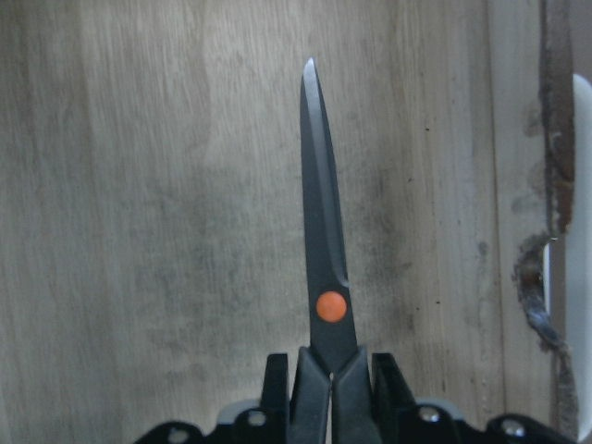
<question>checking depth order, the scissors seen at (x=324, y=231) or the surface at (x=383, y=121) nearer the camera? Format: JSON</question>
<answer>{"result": "scissors seen at (x=324, y=231)"}</answer>
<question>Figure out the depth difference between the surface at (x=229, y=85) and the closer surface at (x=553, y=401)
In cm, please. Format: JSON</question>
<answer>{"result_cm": 3.3}</answer>
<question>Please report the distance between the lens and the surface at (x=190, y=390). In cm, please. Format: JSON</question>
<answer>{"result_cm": 20.3}</answer>
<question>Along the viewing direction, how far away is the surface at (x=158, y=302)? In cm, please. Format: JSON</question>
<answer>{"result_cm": 19.7}</answer>
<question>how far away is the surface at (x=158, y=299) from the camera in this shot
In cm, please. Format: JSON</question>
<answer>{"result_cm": 19.7}</answer>
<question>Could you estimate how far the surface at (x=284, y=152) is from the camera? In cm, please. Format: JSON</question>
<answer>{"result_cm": 19.8}</answer>
